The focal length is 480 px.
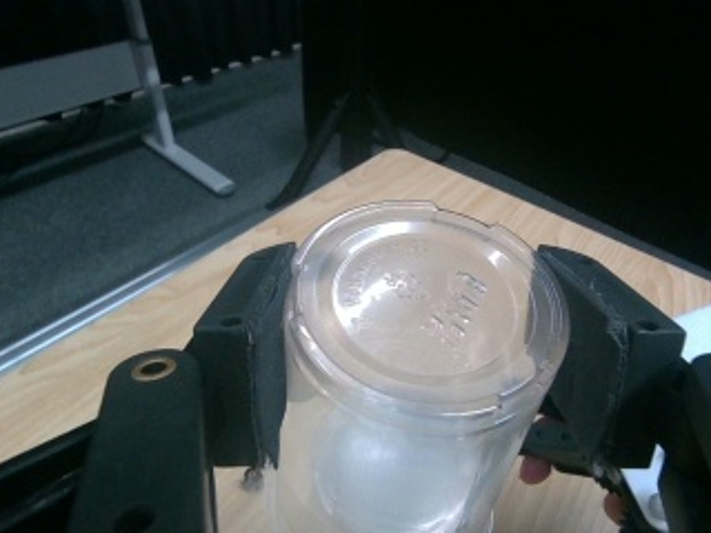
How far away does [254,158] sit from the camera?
1749mm

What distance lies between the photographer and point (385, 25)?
1.32 metres

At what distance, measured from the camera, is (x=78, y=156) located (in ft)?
5.62

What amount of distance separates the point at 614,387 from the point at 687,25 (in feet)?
3.26

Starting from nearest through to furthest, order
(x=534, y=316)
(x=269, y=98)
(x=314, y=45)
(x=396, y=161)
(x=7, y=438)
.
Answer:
(x=534, y=316) → (x=7, y=438) → (x=396, y=161) → (x=314, y=45) → (x=269, y=98)

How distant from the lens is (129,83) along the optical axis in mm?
1544

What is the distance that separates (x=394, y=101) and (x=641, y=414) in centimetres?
143.5

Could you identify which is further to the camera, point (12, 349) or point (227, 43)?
point (227, 43)

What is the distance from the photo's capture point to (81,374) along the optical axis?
369mm

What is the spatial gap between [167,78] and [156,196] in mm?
840

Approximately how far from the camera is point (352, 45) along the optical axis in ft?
4.43

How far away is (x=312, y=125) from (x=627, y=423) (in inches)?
68.66

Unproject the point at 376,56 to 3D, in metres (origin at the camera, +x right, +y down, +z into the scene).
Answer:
(0.063, -0.611, 1.399)

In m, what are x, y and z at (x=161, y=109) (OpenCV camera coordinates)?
(-0.651, -0.526, 1.637)

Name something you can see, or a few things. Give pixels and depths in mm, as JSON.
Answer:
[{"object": "top cup", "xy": [423, 334], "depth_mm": 89}]

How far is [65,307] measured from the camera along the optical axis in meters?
1.21

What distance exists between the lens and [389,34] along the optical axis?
4.339 feet

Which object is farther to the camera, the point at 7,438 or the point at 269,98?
the point at 269,98
